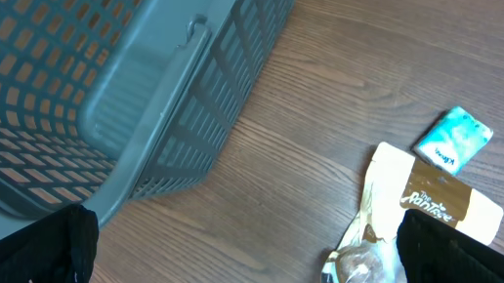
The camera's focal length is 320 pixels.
How far ahead of your fingertips is the small teal pack located at column 459, row 135, counting only the way the gripper faces? Tell me briefly.
Answer: 25.6 cm ahead.
What lateral offset do the fingertips have to make up to be aligned with the beige snack bag located at column 406, row 184? Tell me briefly.
Answer: That's 18.5 cm right.
Compute the depth of the beige snack bag located at column 406, row 184 in camera coordinates. Tell me briefly.
Answer: Around 35.9 cm.
Estimate how far the small teal pack located at column 459, row 135 sits to the left or right of the gripper tips. Tell me briefly.
Answer: 25.8 cm right, more or less.
